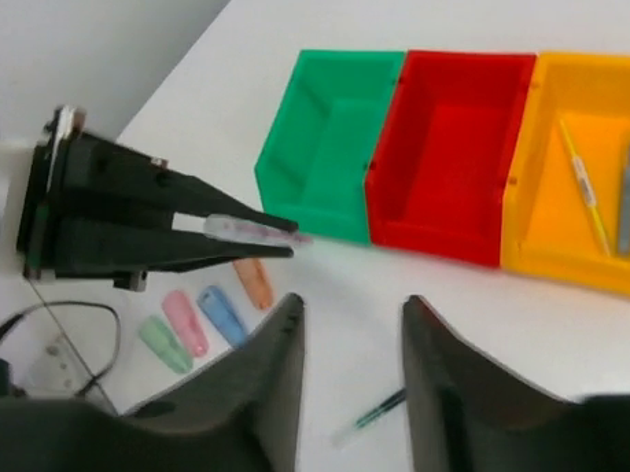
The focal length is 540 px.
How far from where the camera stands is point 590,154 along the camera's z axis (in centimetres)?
45.4

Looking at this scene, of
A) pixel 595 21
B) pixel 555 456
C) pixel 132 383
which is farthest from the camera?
pixel 132 383

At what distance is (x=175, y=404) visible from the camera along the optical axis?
0.078m

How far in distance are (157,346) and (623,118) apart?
514mm

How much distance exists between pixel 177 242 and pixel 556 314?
31.4cm

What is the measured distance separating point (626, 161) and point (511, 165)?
116 millimetres

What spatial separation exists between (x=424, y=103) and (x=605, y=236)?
0.209 meters

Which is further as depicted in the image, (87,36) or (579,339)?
(87,36)

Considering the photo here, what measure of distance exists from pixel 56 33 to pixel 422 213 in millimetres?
559

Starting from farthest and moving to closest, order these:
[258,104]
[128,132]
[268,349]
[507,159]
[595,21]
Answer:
[128,132], [258,104], [595,21], [507,159], [268,349]

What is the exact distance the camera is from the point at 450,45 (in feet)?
1.865

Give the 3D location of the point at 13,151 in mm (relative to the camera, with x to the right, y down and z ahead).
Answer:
(-125, -35, 234)

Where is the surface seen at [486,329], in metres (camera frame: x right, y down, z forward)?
(0.147, 0.080, 0.451)

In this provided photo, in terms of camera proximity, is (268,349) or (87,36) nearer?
(268,349)

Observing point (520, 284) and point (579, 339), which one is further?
point (520, 284)

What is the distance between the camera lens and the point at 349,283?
20.73 inches

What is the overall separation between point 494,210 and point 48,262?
1.001ft

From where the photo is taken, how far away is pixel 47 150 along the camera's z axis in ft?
0.817

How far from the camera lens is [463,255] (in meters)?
0.450

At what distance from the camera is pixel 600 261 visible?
0.384 meters

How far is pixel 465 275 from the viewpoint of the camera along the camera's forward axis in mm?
475

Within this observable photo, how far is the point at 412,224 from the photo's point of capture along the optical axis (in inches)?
20.07

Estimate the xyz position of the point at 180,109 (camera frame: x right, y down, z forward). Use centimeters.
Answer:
(-17.8, -16.9, 73.2)
